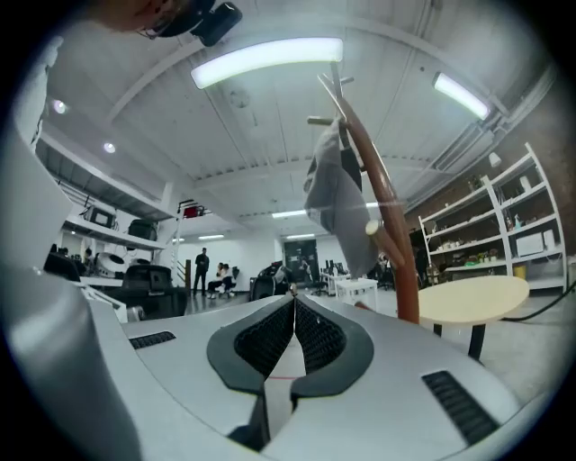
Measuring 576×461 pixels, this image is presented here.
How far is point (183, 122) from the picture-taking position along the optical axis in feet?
3.753

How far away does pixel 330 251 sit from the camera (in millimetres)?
4955

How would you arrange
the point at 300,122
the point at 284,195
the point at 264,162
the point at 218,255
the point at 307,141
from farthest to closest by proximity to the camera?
the point at 218,255, the point at 284,195, the point at 264,162, the point at 307,141, the point at 300,122

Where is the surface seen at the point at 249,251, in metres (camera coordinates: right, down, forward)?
(-1.408, 0.724, 4.235)

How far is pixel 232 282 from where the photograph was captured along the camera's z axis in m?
4.020

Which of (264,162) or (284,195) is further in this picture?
(284,195)

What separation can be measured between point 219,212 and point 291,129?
8.729ft

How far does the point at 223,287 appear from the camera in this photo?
12.863 feet

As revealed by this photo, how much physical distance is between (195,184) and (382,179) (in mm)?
3009

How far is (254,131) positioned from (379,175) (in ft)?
5.097

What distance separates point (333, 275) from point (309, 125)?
145.85 inches

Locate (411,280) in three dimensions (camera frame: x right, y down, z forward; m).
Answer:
(0.156, 0.068, 0.140)

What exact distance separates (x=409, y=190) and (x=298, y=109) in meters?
3.648

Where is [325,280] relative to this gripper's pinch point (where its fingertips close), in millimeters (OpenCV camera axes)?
(1206, 1876, 4761)

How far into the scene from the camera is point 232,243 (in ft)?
13.816

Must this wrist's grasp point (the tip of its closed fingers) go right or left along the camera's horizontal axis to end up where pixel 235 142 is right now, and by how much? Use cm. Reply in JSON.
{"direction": "left", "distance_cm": 81.1}

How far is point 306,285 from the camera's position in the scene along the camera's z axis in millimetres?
4790

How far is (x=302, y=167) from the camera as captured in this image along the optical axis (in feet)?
6.880

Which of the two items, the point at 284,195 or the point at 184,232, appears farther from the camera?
the point at 184,232

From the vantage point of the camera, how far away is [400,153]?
1.876 metres

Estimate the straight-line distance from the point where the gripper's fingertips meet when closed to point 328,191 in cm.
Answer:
15.2

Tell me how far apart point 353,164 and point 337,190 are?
0.078 m

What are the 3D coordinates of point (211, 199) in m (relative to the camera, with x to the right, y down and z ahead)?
(-1.881, -0.689, 2.830)

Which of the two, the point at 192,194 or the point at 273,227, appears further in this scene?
the point at 273,227

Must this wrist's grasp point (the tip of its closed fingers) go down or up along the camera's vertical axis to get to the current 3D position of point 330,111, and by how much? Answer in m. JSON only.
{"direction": "up", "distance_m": 1.465}

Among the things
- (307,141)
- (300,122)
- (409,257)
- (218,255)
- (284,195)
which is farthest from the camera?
(218,255)

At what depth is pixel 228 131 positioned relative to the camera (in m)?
1.452
